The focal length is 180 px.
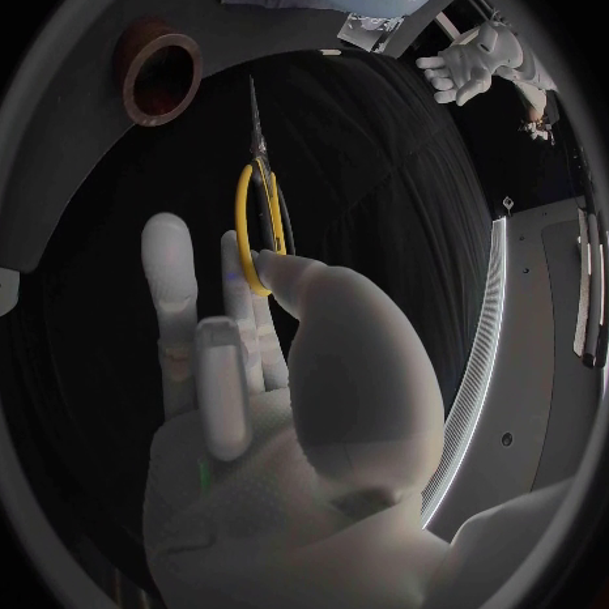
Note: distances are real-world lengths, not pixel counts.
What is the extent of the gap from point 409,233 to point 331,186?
454 millimetres

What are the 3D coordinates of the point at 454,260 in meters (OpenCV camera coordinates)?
(1.020, -0.237, 0.935)

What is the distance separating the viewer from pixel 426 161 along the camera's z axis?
2.799ft

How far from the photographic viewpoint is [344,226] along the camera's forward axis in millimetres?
630

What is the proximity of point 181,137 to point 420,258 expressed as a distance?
3.704 ft

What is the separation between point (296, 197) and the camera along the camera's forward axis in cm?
56.3

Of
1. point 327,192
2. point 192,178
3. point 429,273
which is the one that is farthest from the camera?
point 429,273

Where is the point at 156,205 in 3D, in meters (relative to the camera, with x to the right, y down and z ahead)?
(-0.465, -0.251, 0.398)

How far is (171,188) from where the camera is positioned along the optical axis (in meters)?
0.41

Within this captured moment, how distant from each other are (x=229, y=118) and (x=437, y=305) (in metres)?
1.23

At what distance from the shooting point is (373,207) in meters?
0.68

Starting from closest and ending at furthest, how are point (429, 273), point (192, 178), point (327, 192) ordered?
point (192, 178), point (327, 192), point (429, 273)

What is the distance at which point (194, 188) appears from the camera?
0.44 m

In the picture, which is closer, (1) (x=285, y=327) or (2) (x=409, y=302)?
(1) (x=285, y=327)

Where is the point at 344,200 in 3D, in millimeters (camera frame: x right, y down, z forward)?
(157, -323, 630)

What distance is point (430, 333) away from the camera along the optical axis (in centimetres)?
83.1

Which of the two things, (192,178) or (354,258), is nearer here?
(192,178)

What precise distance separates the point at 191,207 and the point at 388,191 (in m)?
0.82

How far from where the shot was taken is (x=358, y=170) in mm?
656

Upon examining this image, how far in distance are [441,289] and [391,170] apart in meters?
0.61

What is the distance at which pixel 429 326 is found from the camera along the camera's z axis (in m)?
0.82

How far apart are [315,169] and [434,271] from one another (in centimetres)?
78.5

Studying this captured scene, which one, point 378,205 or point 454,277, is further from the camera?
point 454,277
